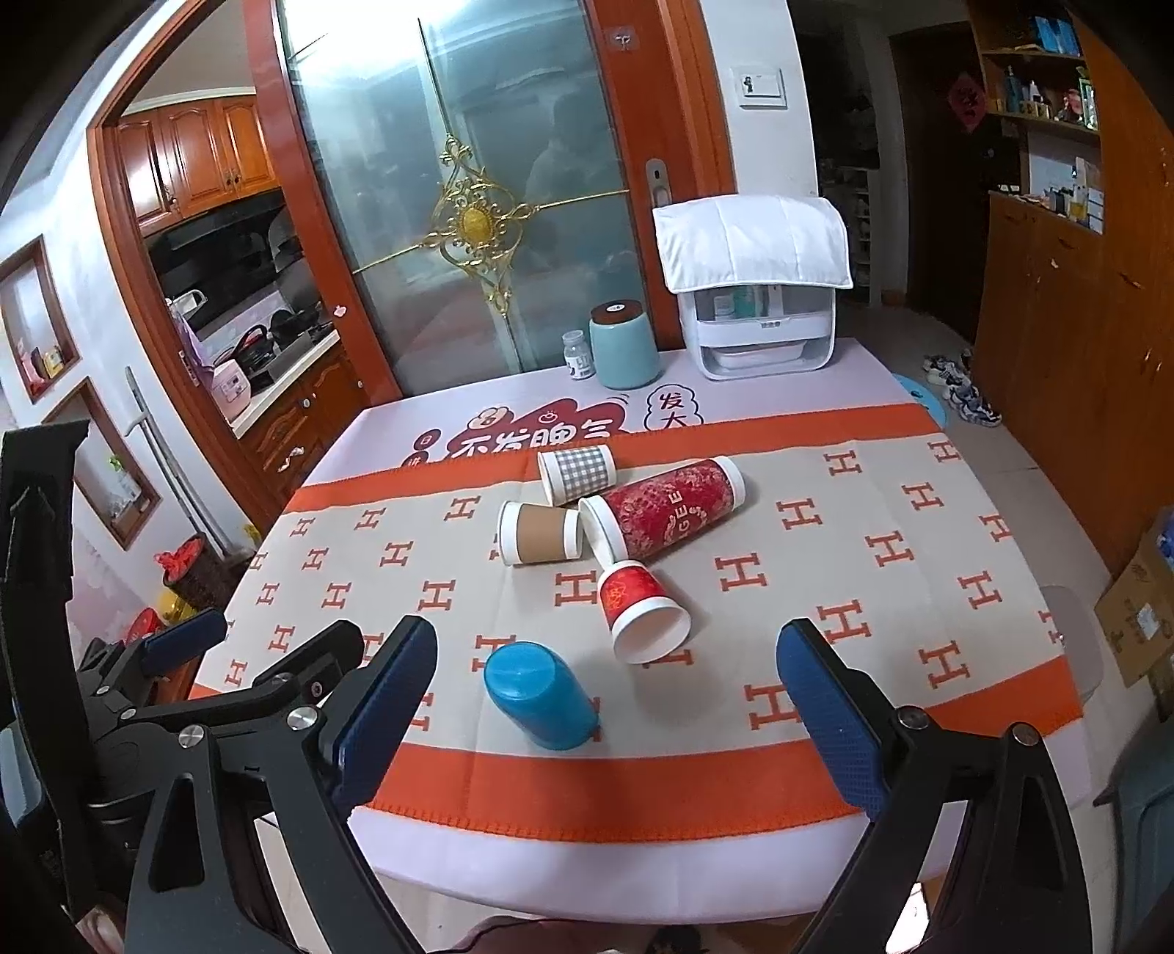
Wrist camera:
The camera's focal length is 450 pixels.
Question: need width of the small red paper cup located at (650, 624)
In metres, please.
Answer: 0.064 m

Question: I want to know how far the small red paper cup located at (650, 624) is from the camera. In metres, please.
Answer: 0.403 m

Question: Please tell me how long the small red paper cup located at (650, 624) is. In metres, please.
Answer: 0.100 m

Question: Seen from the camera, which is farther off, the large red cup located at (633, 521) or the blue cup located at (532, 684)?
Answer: the large red cup

